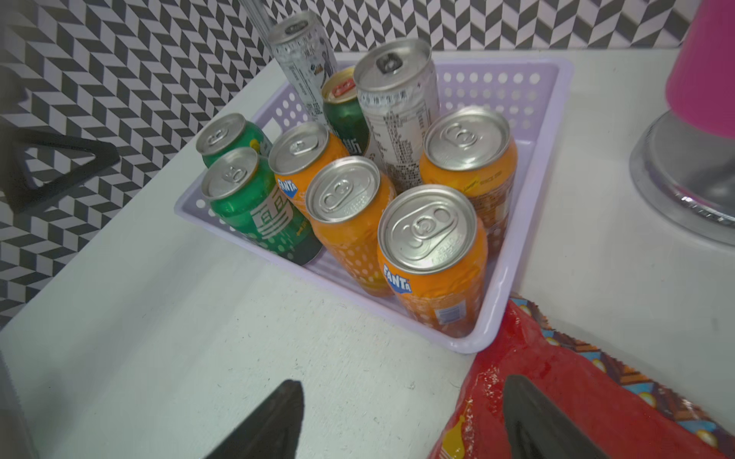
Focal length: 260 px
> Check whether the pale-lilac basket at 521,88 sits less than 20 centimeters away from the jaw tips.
no
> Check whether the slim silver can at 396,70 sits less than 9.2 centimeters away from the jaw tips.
no
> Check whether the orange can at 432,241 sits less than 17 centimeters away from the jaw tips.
yes
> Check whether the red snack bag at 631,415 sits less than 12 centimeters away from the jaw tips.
no
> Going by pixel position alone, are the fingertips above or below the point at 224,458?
above
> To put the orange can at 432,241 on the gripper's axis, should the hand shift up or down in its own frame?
up
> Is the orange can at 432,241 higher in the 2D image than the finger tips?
yes
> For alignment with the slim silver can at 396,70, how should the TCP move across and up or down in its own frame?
0.4 centimeters right, 10.5 centimeters up
